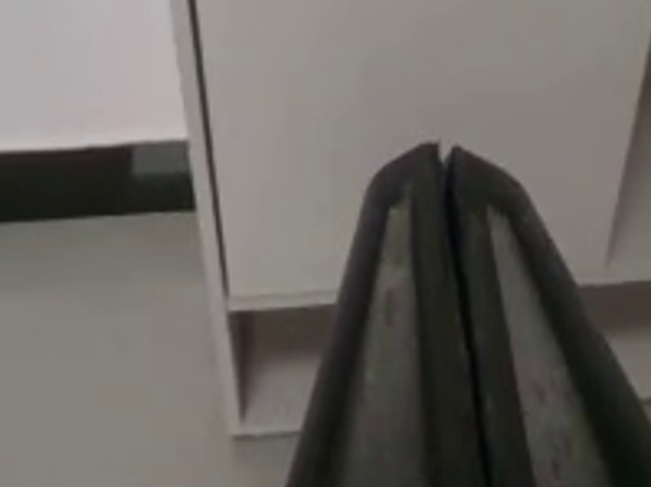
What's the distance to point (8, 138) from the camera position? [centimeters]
77.9 cm
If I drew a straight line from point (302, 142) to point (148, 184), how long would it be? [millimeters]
299 mm
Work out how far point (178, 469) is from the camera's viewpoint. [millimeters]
679 mm
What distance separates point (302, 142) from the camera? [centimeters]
53.5 cm
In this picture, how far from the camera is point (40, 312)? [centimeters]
76.3 cm
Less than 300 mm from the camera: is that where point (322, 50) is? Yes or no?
no
